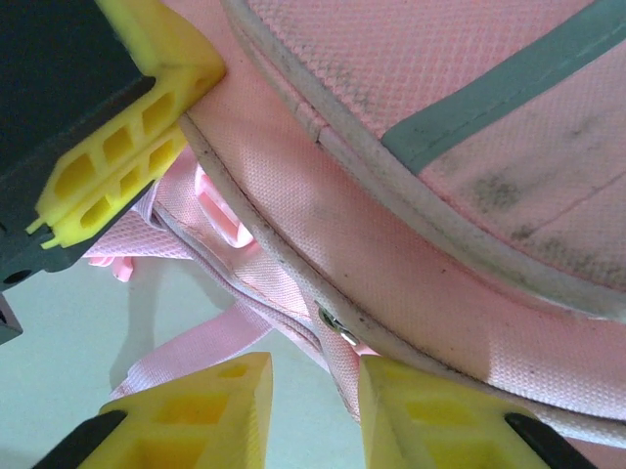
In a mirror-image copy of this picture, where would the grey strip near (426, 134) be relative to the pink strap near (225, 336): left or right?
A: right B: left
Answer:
B: left
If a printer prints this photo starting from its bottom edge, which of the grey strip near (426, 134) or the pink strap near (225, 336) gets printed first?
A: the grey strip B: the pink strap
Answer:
B: the pink strap
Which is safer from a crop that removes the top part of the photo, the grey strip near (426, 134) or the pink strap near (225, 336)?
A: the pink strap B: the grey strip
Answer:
A: the pink strap
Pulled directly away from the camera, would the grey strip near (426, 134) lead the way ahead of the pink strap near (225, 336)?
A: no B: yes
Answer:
A: no
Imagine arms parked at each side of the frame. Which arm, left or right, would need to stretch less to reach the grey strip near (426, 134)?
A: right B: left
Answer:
A: right
